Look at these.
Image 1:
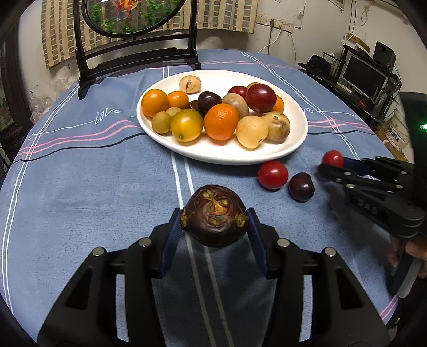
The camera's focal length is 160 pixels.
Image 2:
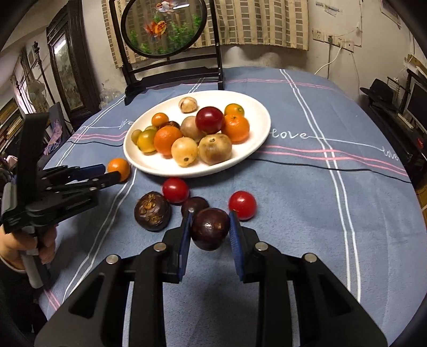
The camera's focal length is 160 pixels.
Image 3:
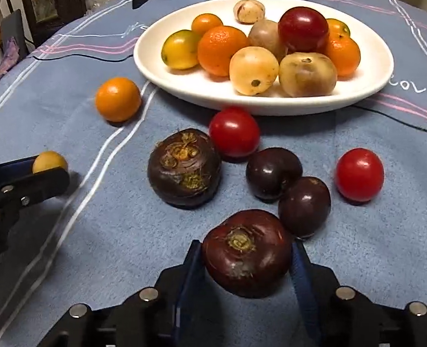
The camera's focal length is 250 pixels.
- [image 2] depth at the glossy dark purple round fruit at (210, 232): 4 in
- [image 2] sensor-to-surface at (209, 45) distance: 31 in
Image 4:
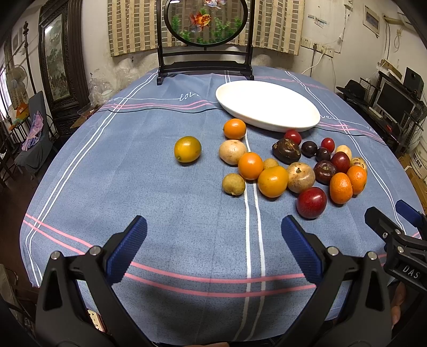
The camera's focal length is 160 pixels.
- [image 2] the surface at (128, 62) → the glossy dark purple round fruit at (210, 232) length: 25 in
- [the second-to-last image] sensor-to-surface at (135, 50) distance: 8 in
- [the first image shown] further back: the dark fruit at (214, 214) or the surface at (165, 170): The surface at (165, 170)
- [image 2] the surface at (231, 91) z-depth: 13 in
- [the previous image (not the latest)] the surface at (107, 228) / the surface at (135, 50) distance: 6 in
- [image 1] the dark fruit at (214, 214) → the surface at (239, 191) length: 3 in
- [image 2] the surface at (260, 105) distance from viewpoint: 11 in
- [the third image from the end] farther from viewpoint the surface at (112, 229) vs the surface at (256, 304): The surface at (112, 229)
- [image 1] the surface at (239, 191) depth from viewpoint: 6 in
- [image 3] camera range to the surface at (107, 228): 6 in
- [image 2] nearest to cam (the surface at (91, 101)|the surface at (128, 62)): The surface at (128, 62)
